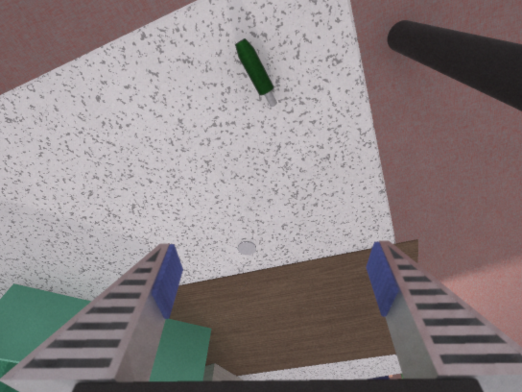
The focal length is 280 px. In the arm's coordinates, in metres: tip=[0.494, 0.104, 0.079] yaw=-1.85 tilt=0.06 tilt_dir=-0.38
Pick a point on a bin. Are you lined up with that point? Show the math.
Bin: pixel (40, 319)
Going straight down, the gripper lands at: (271, 136)
Error right in the image ≈ -0.246 m
Error up in the image ≈ -0.191 m
Image right, in the arm's axes = (cos(yaw), sin(yaw)) = (cos(-1.85), sin(-1.85)) = (-0.276, -0.961)
Image up, in the arm's axes = (-sin(yaw), cos(yaw)) = (0.961, -0.276)
Move = error right × image right + error up × image up = -0.246 × (-0.276, -0.961) + (-0.191) × (0.961, -0.276) = (-0.116, 0.289) m
New position = tip + move = (0.494, 0.104) + (-0.116, 0.289) = (0.378, 0.393) m
Length of the move = √((-0.116)² + 0.289²) = 0.311 m
Lined up (within 0.02 m)? 0.311 ≥ 0.02, so no
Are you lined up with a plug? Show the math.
Plug: pixel (255, 70)
Going straight down, the gripper lands at: (271, 136)
Error right in the image ≈ -0.010 m
Error up in the image ≈ 0.050 m
Image right, in the arm's axes = (cos(yaw), sin(yaw)) = (cos(-1.85), sin(-1.85)) = (-0.276, -0.961)
Image up, in the arm's axes = (-sin(yaw), cos(yaw)) = (0.961, -0.276)
Move = error right × image right + error up × image up = -0.010 × (-0.276, -0.961) + 0.050 × (0.961, -0.276) = (0.051, -0.004) m
New position = tip + move = (0.494, 0.104) + (0.051, -0.004) = (0.545, 0.100) m
Length of the move = √(0.051² + (-0.004)²) = 0.051 m
Lined up (within 0.02 m)? 0.051 ≥ 0.02, so no
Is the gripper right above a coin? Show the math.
Coin: pixel (247, 248)
Going straight down, the gripper lands at: (271, 136)
Error right in the image ≈ -0.027 m
Error up in the image ≈ -0.121 m
Image right, in the arm's axes = (cos(yaw), sin(yaw)) = (cos(-1.85), sin(-1.85)) = (-0.276, -0.961)
Image up, in the arm's axes = (-sin(yaw), cos(yaw)) = (0.961, -0.276)
Move = error right × image right + error up × image up = -0.027 × (-0.276, -0.961) + (-0.121) × (0.961, -0.276) = (-0.109, 0.059) m
New position = tip + move = (0.494, 0.104) + (-0.109, 0.059) = (0.385, 0.163) m
Length of the move = √((-0.109)² + 0.059²) = 0.124 m
Lined up (within 0.02 m)? 0.124 ≥ 0.02, so no
